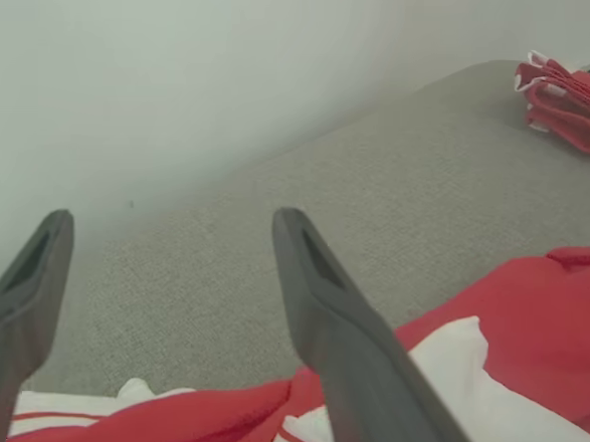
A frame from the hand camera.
In this photo, of the surface at (452, 319) and the surface at (86, 135), the more distant one is the surface at (86, 135).
The distance between the camera and the surface at (421, 265) comes out to 36.6 centimeters.
In camera coordinates, the surface at (157, 193) has a depth of 54.5 centimeters.
The surface at (479, 74) has a depth from the camera of 66.1 centimeters.
In this image, the depth of the surface at (11, 355) is roughly 7.0 centimeters.
Measured from the camera, the surface at (210, 148) is 57.0 centimeters away.
distance from the surface at (452, 319) to the surface at (210, 148) is roughly 35.1 centimeters
